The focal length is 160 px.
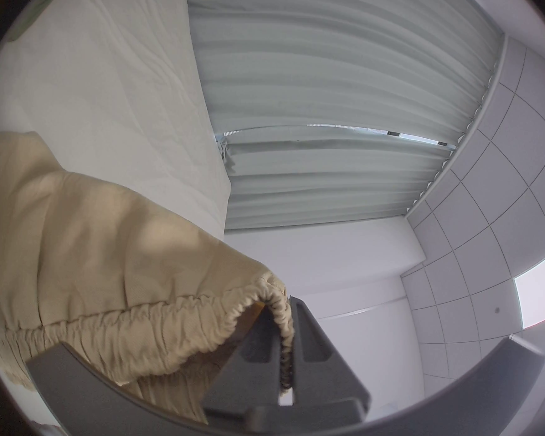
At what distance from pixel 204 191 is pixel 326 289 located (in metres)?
1.961

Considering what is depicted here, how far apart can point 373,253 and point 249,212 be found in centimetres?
174.2

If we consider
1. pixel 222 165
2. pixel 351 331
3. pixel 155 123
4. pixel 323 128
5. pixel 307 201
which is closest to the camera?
pixel 155 123

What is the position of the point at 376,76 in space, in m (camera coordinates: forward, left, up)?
(0.730, -0.680, 0.950)

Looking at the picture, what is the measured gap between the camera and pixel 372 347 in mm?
1772

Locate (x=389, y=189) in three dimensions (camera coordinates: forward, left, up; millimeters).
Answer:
(1647, -1400, 343)

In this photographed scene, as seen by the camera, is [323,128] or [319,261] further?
[319,261]

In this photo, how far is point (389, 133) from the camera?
112.0 cm

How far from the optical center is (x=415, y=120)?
951 mm

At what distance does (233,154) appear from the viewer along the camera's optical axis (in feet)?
4.103

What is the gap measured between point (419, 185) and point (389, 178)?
60.7cm

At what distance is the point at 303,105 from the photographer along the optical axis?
0.954 m

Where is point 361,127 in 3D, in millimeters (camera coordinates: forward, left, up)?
(1084, -710, 726)

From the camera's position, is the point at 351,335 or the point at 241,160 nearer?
the point at 241,160

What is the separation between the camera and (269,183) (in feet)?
5.121

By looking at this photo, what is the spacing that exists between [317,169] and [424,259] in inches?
86.92

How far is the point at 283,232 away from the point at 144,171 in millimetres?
1848

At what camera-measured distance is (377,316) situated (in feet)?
6.545

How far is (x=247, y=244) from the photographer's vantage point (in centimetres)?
209.5

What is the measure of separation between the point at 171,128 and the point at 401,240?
285.9cm

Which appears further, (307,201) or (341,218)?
(341,218)

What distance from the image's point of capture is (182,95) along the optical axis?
23.47 inches

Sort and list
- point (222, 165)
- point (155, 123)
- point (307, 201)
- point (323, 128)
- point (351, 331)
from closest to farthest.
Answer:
point (155, 123) < point (323, 128) < point (222, 165) < point (307, 201) < point (351, 331)
